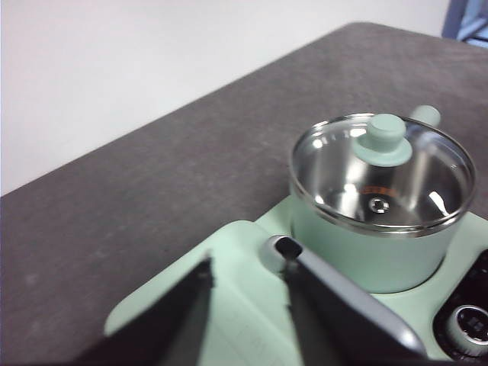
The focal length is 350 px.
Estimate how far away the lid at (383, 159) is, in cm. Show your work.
Real size ≈ 10.1 cm
Edges: (377, 234), (387, 115)
Size in pixels = √((387 - 377)² + (234 - 115)²) = 119 px
Distance from the camera = focal length × real size / size in pixels = 350 × 10.1 / 119 = 29.7 cm
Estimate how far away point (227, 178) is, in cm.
53.6
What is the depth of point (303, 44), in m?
0.874
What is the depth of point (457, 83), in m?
0.677
